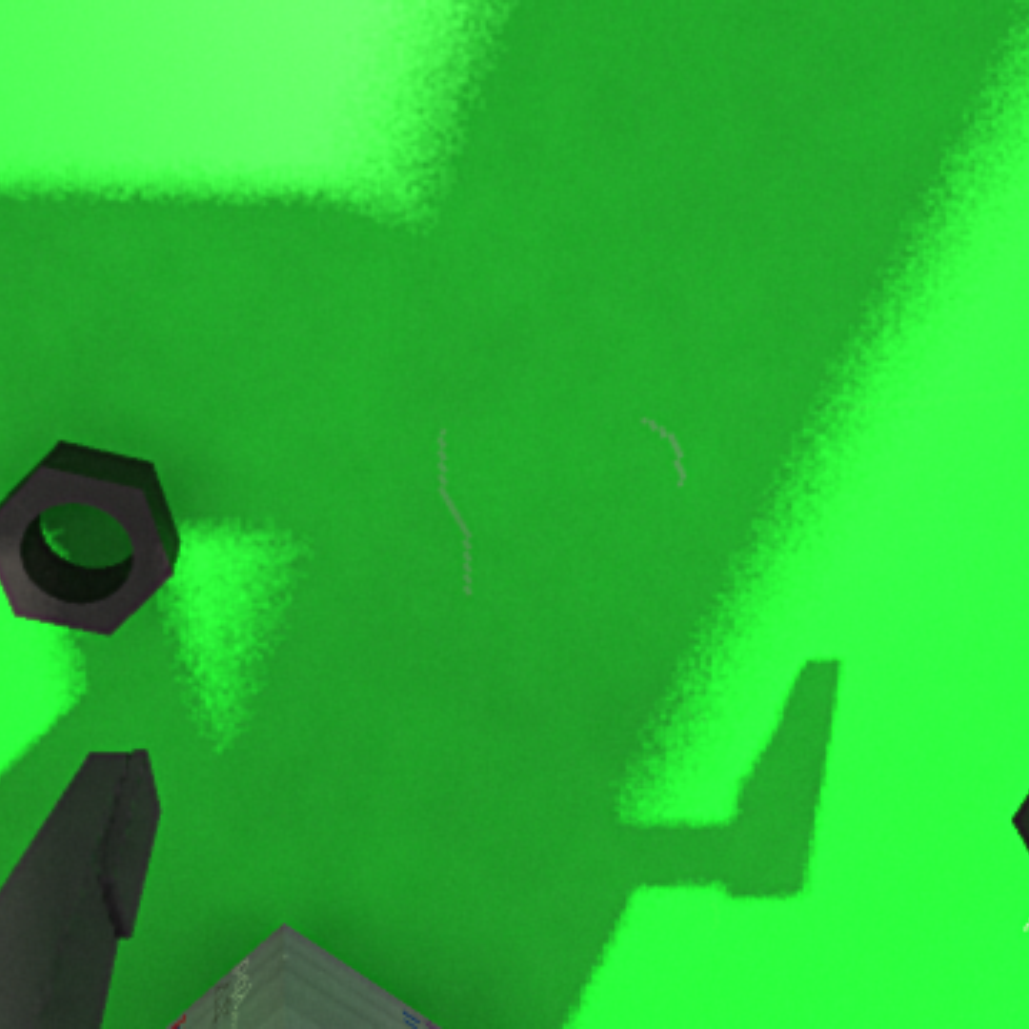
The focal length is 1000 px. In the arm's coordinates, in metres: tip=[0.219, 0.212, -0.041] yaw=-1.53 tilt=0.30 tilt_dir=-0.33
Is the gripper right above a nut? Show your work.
Nut: pixel (61, 578)
Spot straight below the gripper: (519, 626)
Offset right in the picture: about -0.059 m
Offset up in the picture: about 0.011 m
Picture right, in the arm's axes = (cos(yaw), sin(yaw)) = (cos(-1.53), sin(-1.53)) = (0.041, -0.999)
Picture up, in the arm's axes = (-sin(yaw), cos(yaw)) = (0.999, 0.041)
Move = offset right * picture right + offset up * picture up = -0.059 * (0.041, -0.999) + 0.011 * (0.999, 0.041) = (0.009, 0.059) m
Target = tip + move = (0.219, 0.212) + (0.009, 0.059) = (0.228, 0.271) m
Length of the move = sqrt(0.009^2 + 0.059^2) = 0.060 m
Lined up (within 0.02 m)? 0.060 >= 0.02, so no
